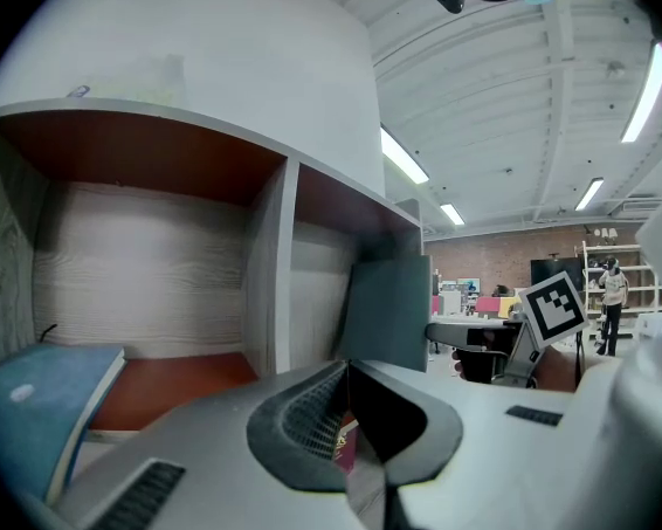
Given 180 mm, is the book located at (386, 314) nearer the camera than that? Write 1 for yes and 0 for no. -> 0
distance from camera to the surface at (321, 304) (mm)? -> 307
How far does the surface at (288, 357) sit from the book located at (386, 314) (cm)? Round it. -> 20
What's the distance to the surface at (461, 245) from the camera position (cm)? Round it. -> 387
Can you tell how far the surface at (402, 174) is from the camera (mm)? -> 2479
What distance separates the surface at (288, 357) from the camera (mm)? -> 126
